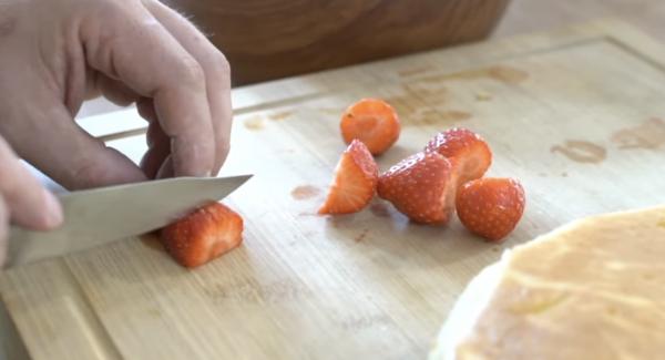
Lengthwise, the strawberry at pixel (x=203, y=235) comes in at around 3 cm.
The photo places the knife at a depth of 58 cm.
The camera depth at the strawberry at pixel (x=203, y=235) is 60 cm.
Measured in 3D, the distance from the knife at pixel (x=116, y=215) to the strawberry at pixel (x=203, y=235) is 4 cm.
